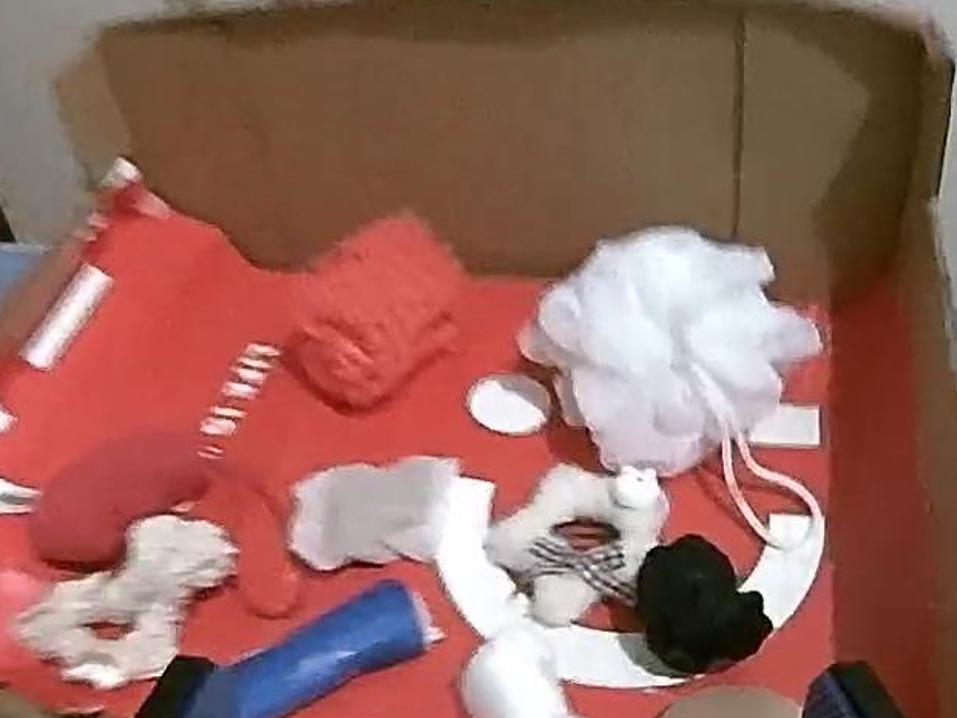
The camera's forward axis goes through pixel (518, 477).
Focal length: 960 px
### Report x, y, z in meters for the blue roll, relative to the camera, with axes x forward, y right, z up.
0.284, -0.051, -0.070

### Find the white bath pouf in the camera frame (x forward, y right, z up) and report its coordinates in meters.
0.325, 0.054, 0.027

